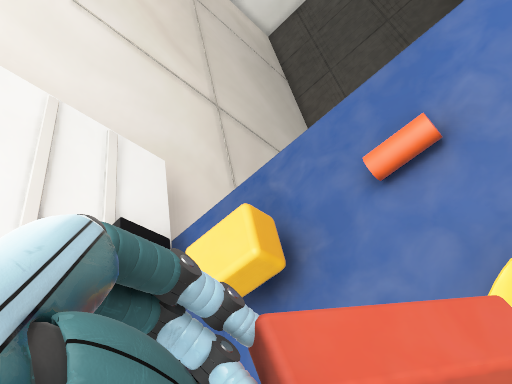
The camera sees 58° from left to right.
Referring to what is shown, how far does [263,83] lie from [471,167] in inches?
58.34

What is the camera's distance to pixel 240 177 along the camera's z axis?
1121 millimetres

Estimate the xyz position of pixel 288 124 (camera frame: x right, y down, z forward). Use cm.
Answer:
(12.3, -25.5, 173.2)

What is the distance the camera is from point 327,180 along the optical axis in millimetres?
514

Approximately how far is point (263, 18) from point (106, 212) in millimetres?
2033

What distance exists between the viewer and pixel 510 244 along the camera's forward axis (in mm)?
352

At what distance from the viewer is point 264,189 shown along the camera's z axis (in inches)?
22.97

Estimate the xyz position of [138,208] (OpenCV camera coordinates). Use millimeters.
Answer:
(-171, 24, 666)

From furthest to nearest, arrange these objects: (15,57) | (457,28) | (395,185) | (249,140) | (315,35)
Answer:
(315,35) → (249,140) → (15,57) → (457,28) → (395,185)

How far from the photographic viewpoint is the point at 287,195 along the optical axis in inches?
21.61

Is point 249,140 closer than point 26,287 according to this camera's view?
No

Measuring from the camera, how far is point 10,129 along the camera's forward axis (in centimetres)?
57.0

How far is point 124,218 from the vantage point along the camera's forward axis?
1.913 ft

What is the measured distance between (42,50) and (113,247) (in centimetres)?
82.6

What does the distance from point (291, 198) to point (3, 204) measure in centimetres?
31.8

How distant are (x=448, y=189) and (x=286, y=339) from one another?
309 mm

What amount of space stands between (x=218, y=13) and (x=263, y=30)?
538mm

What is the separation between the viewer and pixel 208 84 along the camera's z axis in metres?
1.343

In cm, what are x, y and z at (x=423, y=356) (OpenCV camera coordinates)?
(5.8, 5.7, 15.8)

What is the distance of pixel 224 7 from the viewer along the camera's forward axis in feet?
6.911

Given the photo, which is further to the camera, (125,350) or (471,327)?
(471,327)

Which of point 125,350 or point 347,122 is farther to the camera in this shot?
point 347,122

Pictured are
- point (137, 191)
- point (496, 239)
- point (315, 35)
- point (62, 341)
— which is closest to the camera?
point (62, 341)
